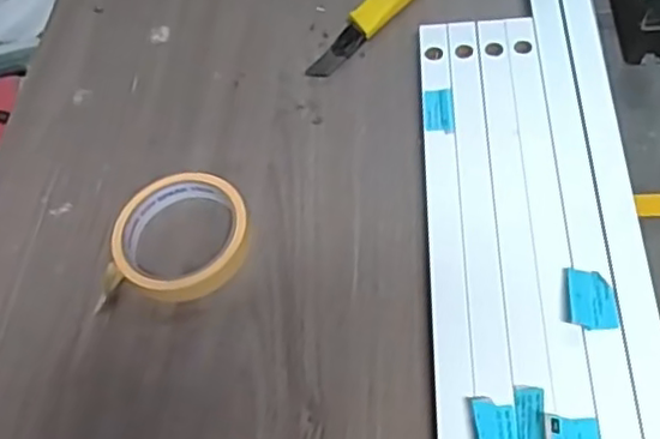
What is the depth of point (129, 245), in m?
0.51
